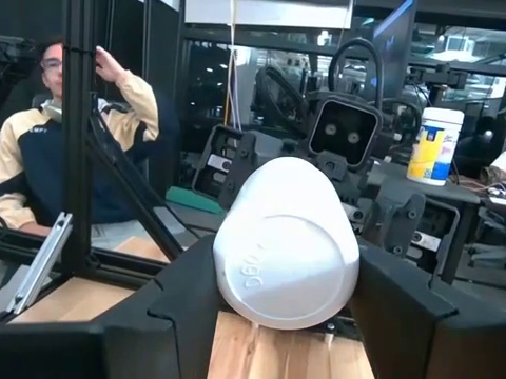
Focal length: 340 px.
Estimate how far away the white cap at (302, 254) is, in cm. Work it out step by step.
Physical span ~ 3.7 cm
Edge pixels: (227, 213), (355, 283)
Span in pixels = sqrt((355 - 227)**2 + (283 - 213)**2) = 146 px
Depth = focal length * physical span / span in pixels = 340 * 3.7 / 146 = 8.6 cm
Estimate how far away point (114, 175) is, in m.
0.490
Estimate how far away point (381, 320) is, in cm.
7.9
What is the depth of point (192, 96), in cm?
341.1
